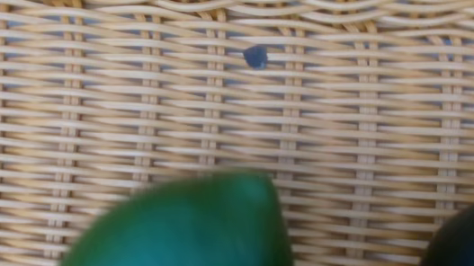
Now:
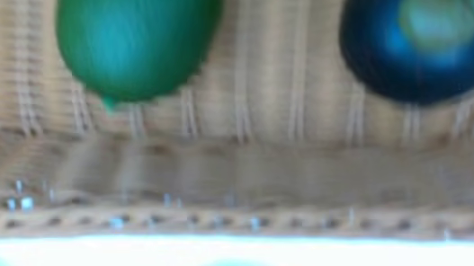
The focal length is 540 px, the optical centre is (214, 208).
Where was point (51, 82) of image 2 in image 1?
out of view
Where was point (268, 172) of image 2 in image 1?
out of view
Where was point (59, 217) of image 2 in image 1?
out of view
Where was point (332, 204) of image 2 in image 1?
out of view
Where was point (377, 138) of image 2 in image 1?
out of view
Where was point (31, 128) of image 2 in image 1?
out of view
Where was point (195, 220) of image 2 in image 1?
out of view
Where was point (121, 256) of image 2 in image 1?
out of view
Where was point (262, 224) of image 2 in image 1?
out of view
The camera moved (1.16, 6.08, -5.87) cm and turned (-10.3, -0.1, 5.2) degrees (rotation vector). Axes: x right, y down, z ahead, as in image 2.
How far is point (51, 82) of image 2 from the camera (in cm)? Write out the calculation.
In image 1: out of view, so can't triangulate
Depth by eye ≈ 24.4 cm
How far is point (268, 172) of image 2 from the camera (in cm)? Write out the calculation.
In image 1: out of view, so can't triangulate
Depth by eye ≈ 23.4 cm
